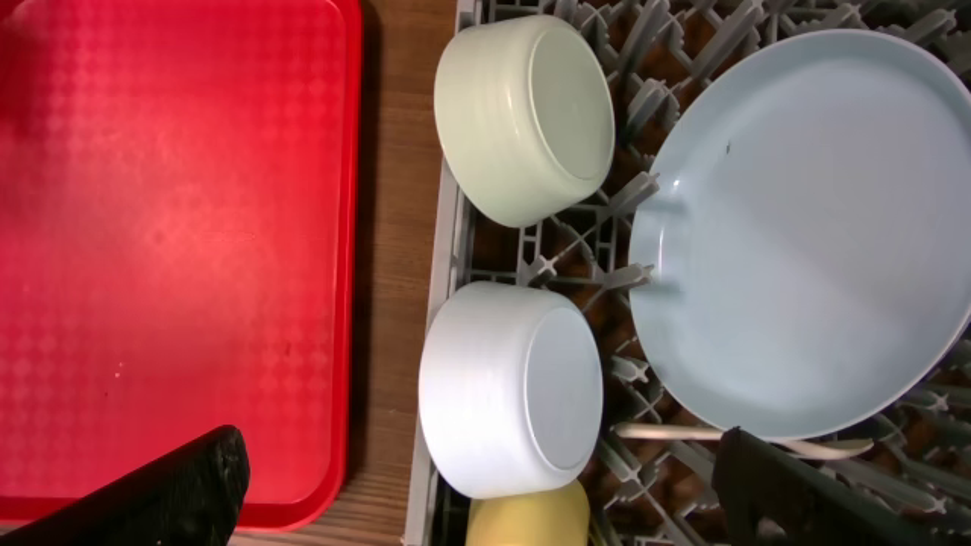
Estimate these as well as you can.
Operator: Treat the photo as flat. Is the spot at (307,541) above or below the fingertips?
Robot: In the photo, the spot at (307,541) is below the fingertips.
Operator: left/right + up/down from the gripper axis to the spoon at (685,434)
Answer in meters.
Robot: The alignment correction needed for the spoon at (685,434) in the gripper frame is 0.129 m right and 0.152 m down.
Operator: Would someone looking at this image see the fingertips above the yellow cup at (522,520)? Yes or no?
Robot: Yes.
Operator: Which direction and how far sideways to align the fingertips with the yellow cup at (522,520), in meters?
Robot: Lining my fingers up with the yellow cup at (522,520) takes a sideways move of 0.021 m right.
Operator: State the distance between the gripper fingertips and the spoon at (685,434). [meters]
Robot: Measured at the fingertips, my distance to the spoon at (685,434) is 0.262 m.
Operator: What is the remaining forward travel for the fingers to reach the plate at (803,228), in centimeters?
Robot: Only counting the approach direction, the plate at (803,228) is forward of the fingertip plane by 15.2 cm.
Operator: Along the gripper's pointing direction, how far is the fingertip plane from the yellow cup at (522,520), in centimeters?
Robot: In the gripper's forward direction, the gap from the tips to the yellow cup at (522,520) measures 10.8 cm.
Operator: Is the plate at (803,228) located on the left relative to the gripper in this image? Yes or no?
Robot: no
